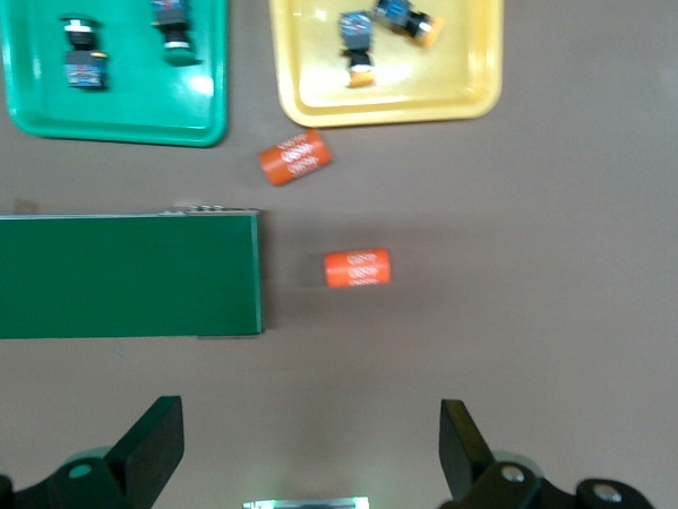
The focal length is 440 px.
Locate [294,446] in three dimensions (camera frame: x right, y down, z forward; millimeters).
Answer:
(-67, 291, 666)

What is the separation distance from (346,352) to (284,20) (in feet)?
1.434

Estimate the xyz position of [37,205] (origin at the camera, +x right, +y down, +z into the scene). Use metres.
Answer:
(-0.390, -0.064, 0.567)

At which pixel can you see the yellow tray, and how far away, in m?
(434, 89), 0.546 m

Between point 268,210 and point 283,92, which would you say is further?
point 268,210

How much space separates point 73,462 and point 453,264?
54.2 cm

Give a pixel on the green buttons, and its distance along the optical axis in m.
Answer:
(83, 54), 0.507 m

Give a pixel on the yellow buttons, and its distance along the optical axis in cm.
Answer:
(357, 45), 50.7 cm

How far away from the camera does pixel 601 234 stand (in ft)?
1.958

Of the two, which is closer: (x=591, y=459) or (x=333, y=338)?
(x=333, y=338)

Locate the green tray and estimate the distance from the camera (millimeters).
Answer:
(116, 120), 543 millimeters

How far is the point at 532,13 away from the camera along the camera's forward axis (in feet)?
1.727

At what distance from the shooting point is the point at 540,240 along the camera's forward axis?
596 millimetres

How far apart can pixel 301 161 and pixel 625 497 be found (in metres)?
0.485

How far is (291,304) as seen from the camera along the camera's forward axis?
609mm

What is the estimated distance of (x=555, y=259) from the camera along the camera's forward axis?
60.3cm

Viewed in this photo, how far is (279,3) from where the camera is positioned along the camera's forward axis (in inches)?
19.56

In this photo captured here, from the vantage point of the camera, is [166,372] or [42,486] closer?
[42,486]

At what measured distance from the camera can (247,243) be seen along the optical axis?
523 mm

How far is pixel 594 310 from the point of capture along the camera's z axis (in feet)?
2.048

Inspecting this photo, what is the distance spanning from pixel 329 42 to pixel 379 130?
0.122 m
